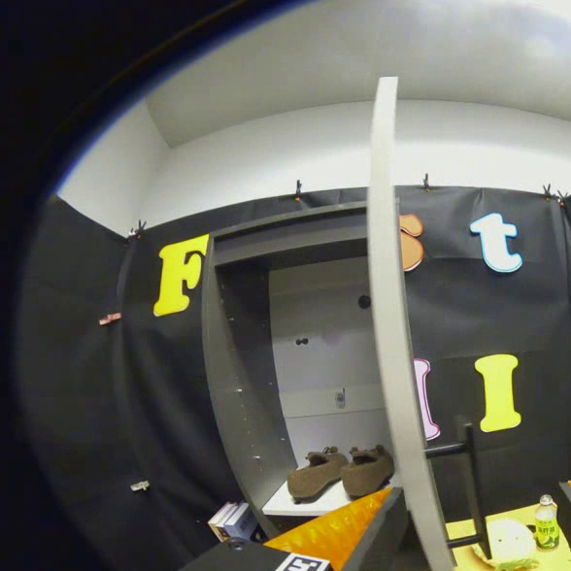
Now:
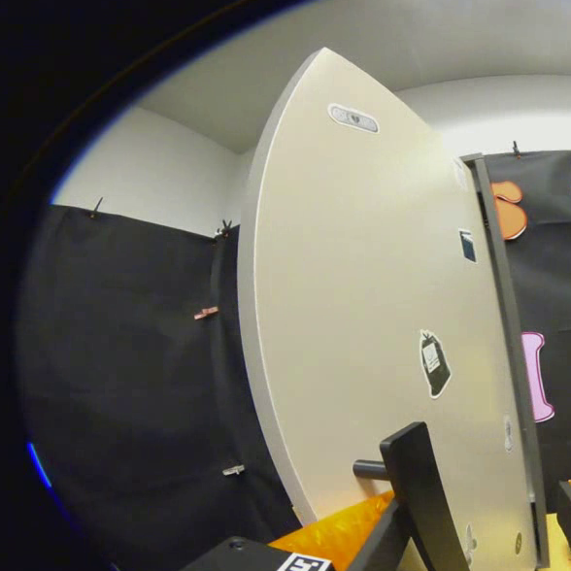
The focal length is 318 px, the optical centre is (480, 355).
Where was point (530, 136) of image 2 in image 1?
[446, 168]
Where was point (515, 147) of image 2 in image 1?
[425, 180]
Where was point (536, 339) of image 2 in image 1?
[423, 365]
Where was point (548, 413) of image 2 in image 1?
[435, 432]
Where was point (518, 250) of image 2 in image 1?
[412, 281]
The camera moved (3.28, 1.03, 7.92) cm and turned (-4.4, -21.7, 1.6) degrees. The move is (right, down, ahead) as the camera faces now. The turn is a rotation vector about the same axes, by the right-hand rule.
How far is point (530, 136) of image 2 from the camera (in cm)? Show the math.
Same point in image 1: (446, 168)
Lens distortion: too large to triangulate
Depth by eye ≈ 89.1 cm
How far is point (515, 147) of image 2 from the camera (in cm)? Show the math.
Same point in image 1: (425, 180)
Lens distortion: too large to triangulate
Depth by eye ≈ 89.3 cm
